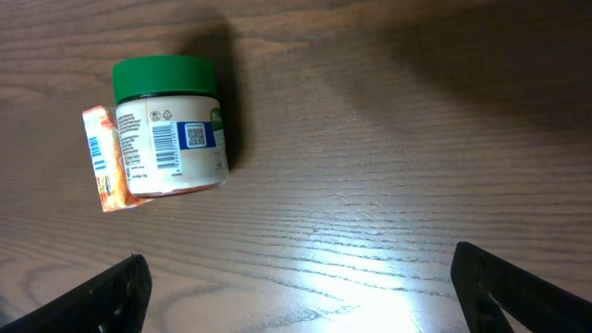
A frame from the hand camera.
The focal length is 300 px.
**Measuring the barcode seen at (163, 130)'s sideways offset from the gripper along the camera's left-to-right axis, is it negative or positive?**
Negative

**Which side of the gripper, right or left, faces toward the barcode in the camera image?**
Left

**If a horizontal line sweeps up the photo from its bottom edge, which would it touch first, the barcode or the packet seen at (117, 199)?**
The packet

